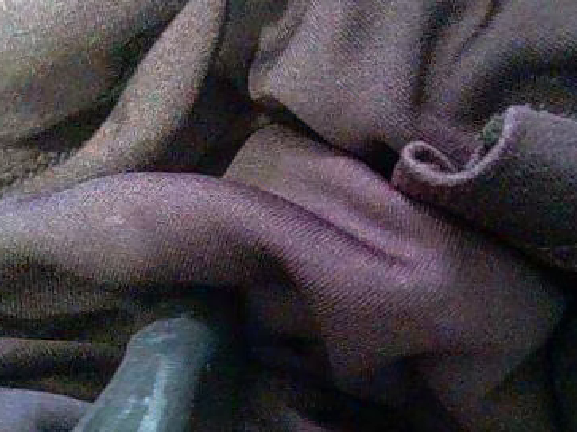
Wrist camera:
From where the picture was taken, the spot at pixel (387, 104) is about 8 centimeters away.
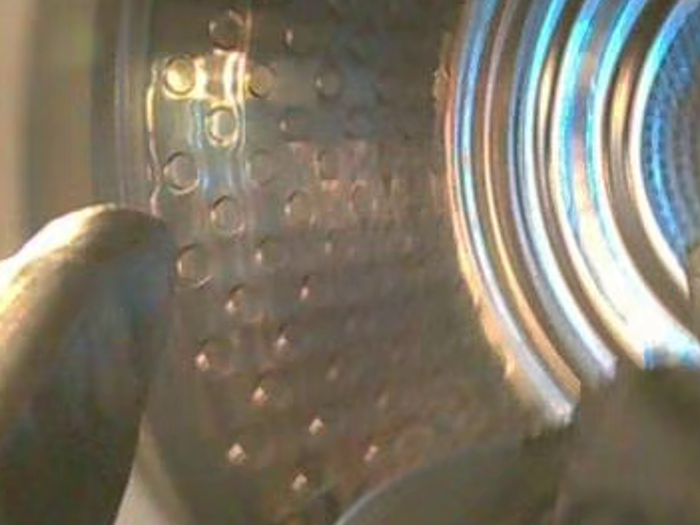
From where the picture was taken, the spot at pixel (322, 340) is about 53 centimeters away.
